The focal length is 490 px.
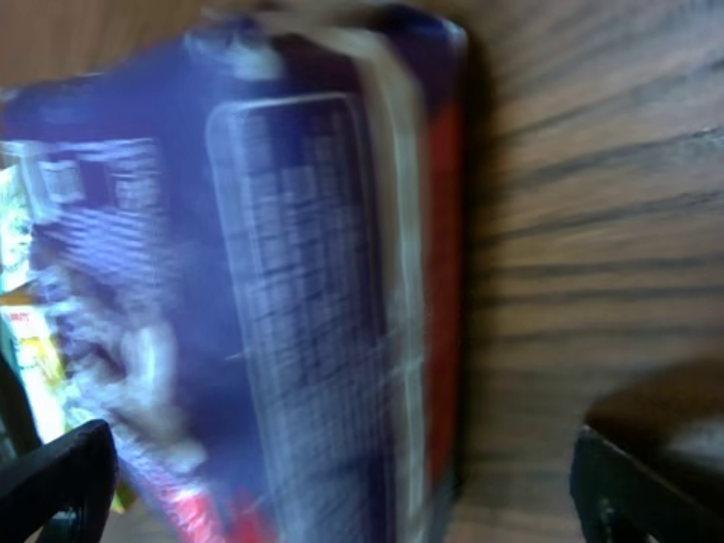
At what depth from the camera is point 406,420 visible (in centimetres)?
9.7

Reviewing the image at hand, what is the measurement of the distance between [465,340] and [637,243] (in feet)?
0.140

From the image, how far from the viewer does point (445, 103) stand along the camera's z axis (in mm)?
86

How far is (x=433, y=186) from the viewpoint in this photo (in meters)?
0.088

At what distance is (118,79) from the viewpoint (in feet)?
0.275

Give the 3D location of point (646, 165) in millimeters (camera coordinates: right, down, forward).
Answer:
(46, -17, 80)

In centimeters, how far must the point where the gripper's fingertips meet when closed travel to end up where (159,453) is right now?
4.3

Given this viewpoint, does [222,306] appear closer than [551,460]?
Yes

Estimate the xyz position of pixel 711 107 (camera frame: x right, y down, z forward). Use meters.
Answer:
(0.051, -0.024, 0.072)

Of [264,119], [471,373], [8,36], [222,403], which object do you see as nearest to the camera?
[264,119]

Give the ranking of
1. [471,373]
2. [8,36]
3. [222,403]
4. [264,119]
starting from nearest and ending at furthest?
[264,119], [222,403], [471,373], [8,36]

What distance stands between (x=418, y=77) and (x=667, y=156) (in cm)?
4.1

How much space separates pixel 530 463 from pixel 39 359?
0.824ft

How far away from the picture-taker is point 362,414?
0.295ft

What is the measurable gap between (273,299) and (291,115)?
2.9 centimetres

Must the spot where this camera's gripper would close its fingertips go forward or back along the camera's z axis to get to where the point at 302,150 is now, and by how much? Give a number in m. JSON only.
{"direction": "back", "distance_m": 0.024}

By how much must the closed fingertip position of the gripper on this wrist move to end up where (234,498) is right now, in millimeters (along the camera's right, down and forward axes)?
(-21, 11, 1)

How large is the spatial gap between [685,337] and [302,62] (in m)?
0.076

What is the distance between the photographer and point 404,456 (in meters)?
0.100

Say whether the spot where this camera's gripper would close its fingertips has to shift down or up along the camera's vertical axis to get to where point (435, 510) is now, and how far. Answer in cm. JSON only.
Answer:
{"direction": "down", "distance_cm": 2.1}

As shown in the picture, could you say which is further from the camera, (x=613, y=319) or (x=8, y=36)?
(x=8, y=36)

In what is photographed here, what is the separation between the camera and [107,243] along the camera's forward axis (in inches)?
3.86

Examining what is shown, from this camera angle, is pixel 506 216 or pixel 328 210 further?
pixel 506 216

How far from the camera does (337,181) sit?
0.245 feet

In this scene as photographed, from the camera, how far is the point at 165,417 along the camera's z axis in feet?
0.329

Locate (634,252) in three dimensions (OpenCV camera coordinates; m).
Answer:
(0.046, -0.003, 0.085)
